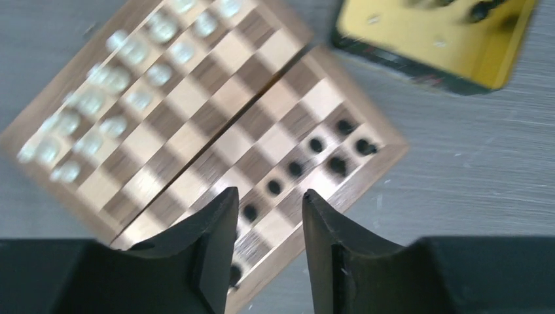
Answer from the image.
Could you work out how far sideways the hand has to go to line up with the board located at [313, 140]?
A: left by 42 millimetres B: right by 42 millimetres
B
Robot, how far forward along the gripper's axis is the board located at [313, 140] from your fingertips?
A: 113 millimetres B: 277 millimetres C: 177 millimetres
A
